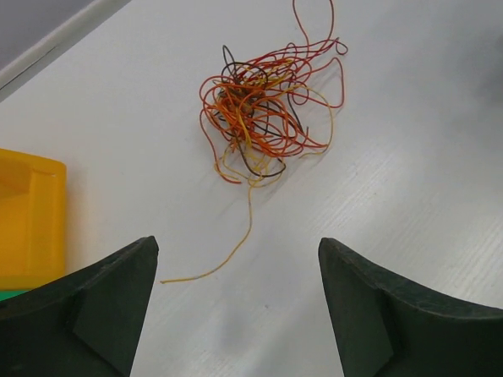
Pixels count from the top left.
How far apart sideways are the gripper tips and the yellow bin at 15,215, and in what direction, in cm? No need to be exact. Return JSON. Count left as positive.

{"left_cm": 23}

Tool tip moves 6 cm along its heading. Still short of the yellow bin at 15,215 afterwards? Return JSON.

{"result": true}

